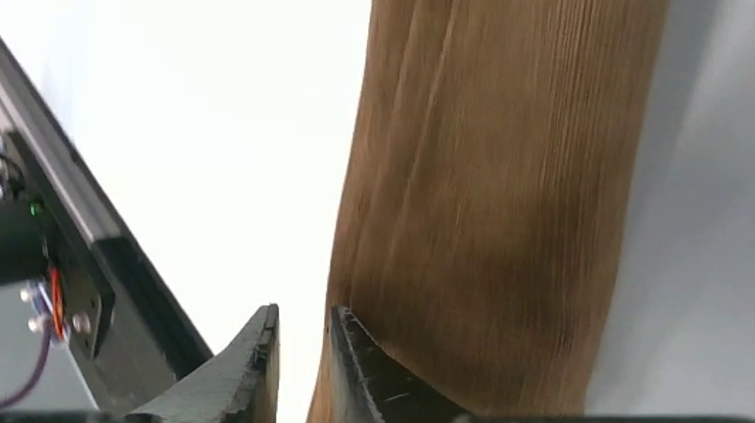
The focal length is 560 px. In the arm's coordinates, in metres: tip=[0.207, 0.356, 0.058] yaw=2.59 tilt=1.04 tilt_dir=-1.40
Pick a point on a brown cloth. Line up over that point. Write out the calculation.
Brown cloth: at (514, 37)
Where the gripper would land: (403, 277)
Gap right in the image ≈ 0.050 m
Gap up in the image ≈ 0.064 m
Image right, in the arm's axes = (cos(yaw), sin(yaw)) = (cos(2.59), sin(2.59)) = (-0.852, 0.524)
Image up, in the arm's axes = (-sin(yaw), cos(yaw)) = (-0.524, -0.852)
Move = gap right * image right + gap up * image up = 0.050 * (-0.852, 0.524) + 0.064 * (-0.524, -0.852) = (-0.076, -0.028) m
New position = tip + move = (0.207, 0.356) + (-0.076, -0.028) = (0.131, 0.328) m
Length of the move = sqrt((-0.076)^2 + (-0.028)^2) = 0.081 m
Lined up before the move (within 0.02 m)? 0.081 >= 0.02, so no
